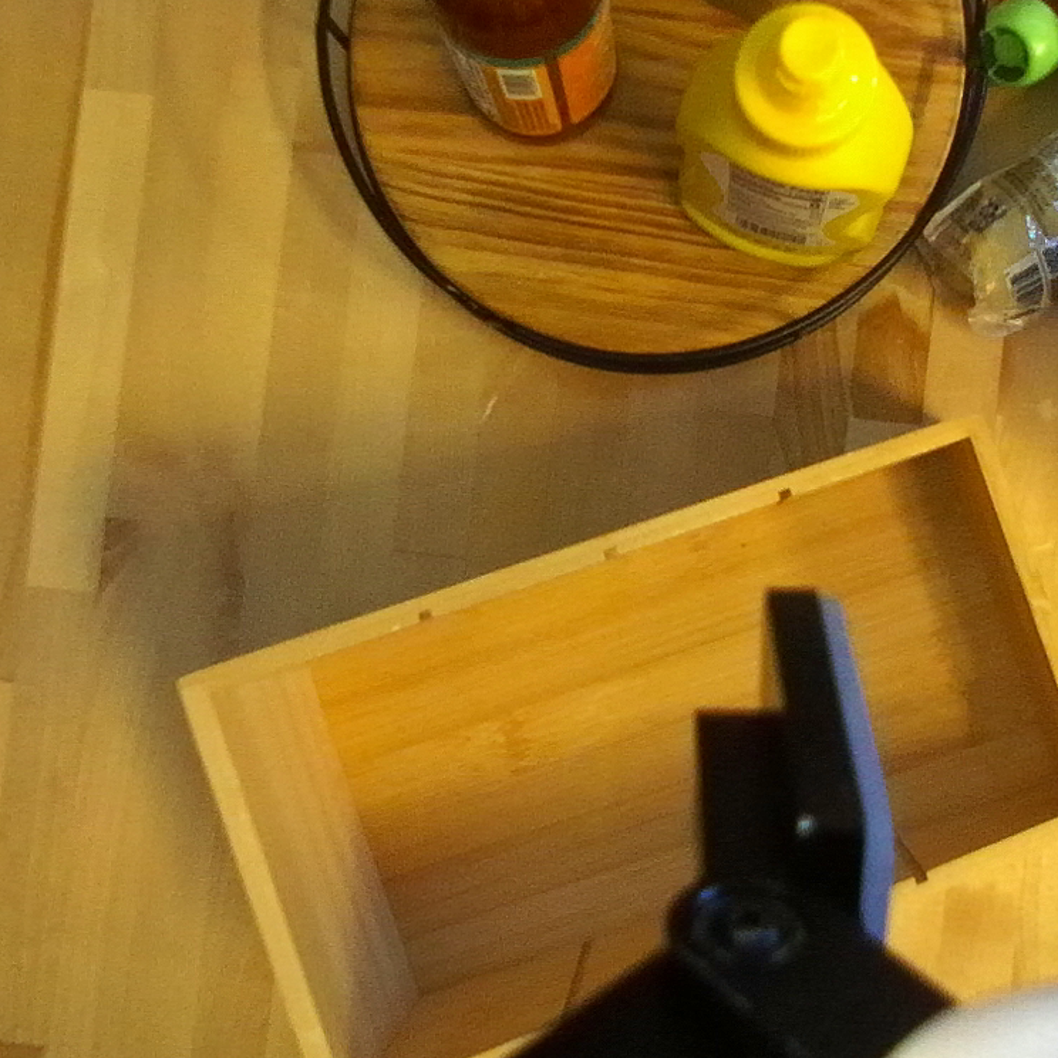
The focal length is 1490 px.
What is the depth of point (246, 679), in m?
0.451
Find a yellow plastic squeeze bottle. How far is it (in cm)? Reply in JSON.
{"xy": [795, 121], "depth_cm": 41.2}
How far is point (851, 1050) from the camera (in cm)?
9.4
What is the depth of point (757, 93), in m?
0.412
